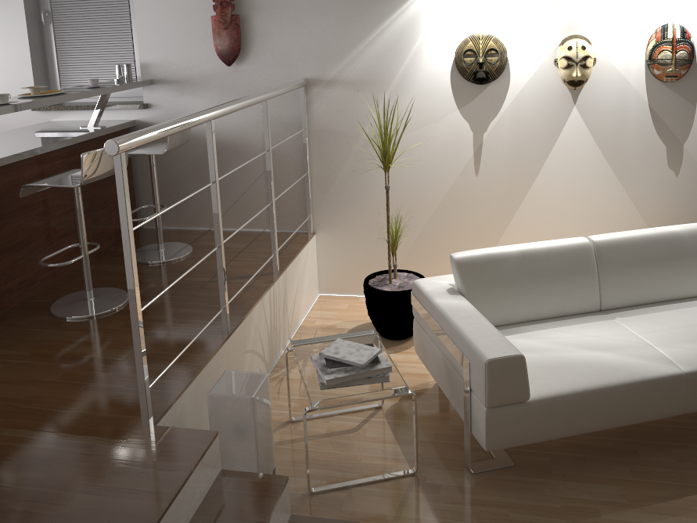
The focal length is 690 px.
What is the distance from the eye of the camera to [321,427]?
11.0 ft

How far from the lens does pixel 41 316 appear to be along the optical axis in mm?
3558

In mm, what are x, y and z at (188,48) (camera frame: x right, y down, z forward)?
(-1080, -1417, 4445)

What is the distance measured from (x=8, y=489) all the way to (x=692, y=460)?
8.54 feet

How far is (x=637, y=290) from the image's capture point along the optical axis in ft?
11.4

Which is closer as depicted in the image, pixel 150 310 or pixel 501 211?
pixel 150 310

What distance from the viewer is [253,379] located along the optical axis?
2817mm

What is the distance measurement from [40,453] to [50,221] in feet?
5.98

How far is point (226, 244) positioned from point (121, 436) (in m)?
2.12

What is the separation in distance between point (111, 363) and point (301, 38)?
2.33 m

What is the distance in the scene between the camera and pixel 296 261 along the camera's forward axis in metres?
4.30

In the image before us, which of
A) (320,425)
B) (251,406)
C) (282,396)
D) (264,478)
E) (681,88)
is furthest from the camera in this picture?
(681,88)

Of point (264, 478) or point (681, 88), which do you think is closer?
point (264, 478)

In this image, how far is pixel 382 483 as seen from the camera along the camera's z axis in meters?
2.97

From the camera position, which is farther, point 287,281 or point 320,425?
point 287,281

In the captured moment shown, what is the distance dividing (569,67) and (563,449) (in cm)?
210

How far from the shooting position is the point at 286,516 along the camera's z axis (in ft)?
8.33

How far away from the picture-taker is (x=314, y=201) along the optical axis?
15.2 feet

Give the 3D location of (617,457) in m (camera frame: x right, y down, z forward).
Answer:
(1.13, 0.81, 3.05)

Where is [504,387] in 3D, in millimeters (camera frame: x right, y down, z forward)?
(597, 470, 2720)

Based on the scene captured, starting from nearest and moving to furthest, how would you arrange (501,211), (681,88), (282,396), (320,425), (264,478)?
(264,478) → (320,425) → (282,396) → (681,88) → (501,211)

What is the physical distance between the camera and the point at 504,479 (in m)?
2.96

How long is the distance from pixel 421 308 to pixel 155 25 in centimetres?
267
